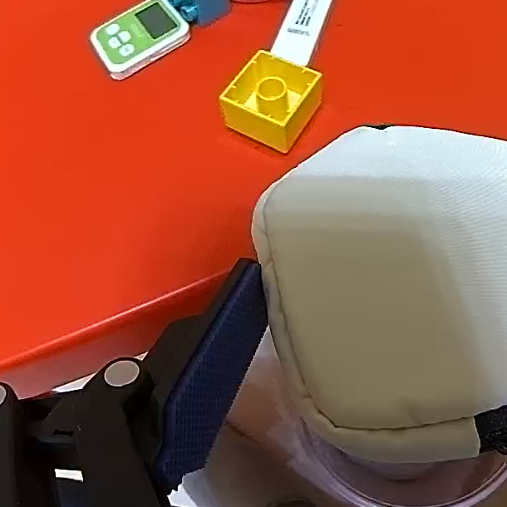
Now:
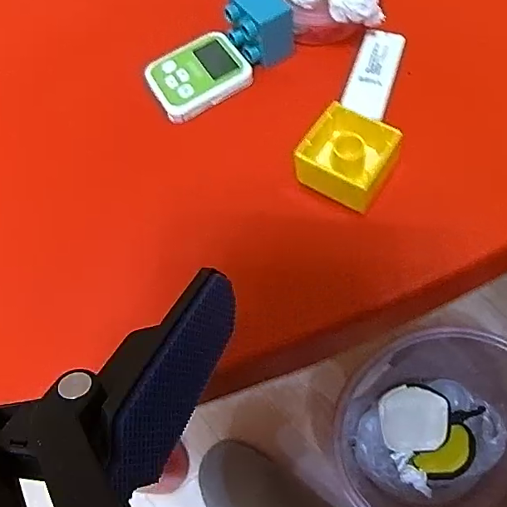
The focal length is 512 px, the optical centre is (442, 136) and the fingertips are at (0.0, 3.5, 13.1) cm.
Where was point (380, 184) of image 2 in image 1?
[302, 123]
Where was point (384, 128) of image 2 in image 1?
[306, 71]
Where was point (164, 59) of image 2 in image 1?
[109, 23]
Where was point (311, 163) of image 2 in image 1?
[236, 105]
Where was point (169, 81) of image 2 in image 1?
[112, 42]
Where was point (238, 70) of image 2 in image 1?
[176, 28]
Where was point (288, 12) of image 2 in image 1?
out of view
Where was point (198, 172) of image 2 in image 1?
[136, 124]
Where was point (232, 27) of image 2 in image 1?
out of view
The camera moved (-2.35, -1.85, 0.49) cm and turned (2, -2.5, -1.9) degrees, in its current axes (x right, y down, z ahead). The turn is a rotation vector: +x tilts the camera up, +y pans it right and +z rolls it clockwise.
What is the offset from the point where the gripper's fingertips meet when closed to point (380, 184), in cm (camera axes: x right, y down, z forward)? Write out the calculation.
Match in image 1: (302, 123)
Lens distortion: small
Without the rotation = (302, 123) rotated by (-2, 2.5, 1.9) degrees = (326, 137)
Shift in x = 326 − 380 = -54 px
Pixels from centre = 326 − 442 = -116 px
Depth = (focal length × move right − pixels from centre × move ahead) / shift = (512 × (-2.35) − (-116) × 0.49) / (-54) = (-1203.2 − (-56.84)) / (-54) = -1146.36 / (-54) = 21.2 cm
Right of the camera = (x − centre x) × depth / focal length = (380 − 442) × 21.2 / 512 = -2.6 cm
Down from the camera = (y − centre y) × depth / focal length = (184 − 136) × 21.2 / 512 = 2.0 cm
Offset = (right, down, depth) − fingertips = (-2.6, 2.0, 21.2) − (0.0, 3.5, 13.1) = (-2.6, -1.5, 8.1) cm
Between the fingers? no
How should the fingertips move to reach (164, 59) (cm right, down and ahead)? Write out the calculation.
Match in image 1: (109, 23)
Lens distortion: too large to triangulate
Depth ≈ 22.7 cm
Right of the camera ≈ -13.9 cm
Down from the camera ≈ -3.9 cm
Offset = (right, down, depth) − fingertips = (-13.9, -3.9, 22.7) − (0.0, 3.5, 13.1) = (-13.9, -7.4, 9.6) cm
Between the fingers? no
